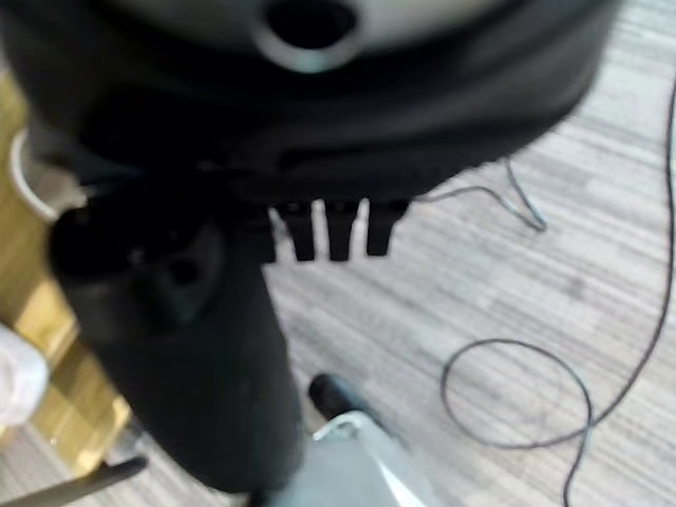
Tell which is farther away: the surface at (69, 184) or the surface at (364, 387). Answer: It's the surface at (364, 387).
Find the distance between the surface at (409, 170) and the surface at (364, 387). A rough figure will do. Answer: 20 inches or so.
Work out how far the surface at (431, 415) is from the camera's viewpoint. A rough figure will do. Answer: Around 19 inches.
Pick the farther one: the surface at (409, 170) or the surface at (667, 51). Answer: The surface at (667, 51), it's more distant.
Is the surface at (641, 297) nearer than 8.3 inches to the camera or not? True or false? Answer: false
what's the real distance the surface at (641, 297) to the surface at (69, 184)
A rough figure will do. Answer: My estimate is 30 inches.
